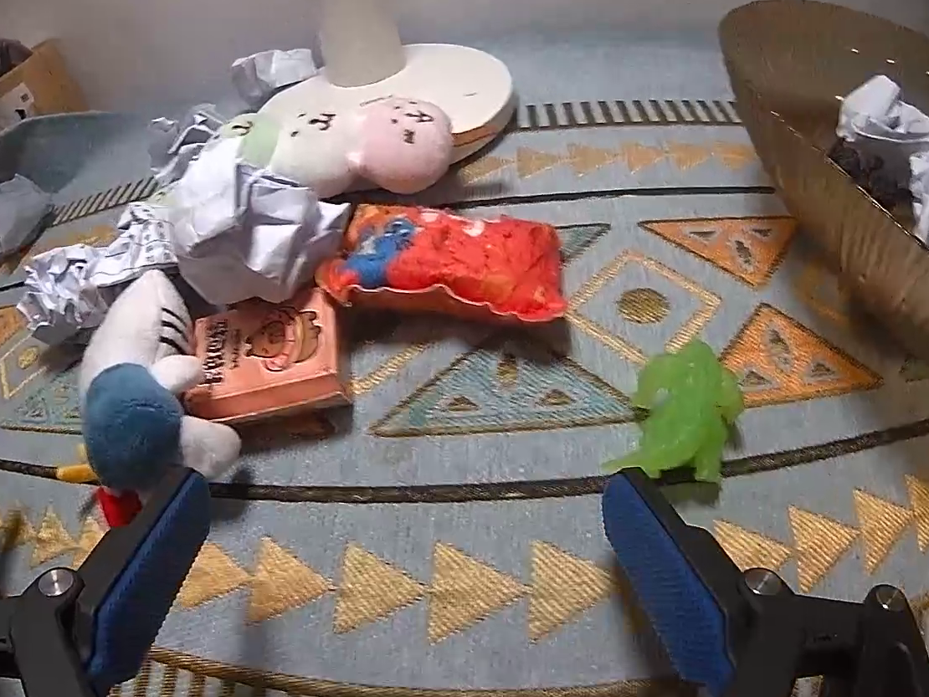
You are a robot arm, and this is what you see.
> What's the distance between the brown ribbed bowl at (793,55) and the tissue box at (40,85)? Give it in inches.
approximately 20.6 in
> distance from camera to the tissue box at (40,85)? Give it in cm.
approximately 31.1 cm
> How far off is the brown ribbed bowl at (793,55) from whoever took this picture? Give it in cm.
approximately 18.8 cm
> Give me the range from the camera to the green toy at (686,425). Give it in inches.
approximately 4.8 in
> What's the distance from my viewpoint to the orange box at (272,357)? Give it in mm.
approximately 168 mm
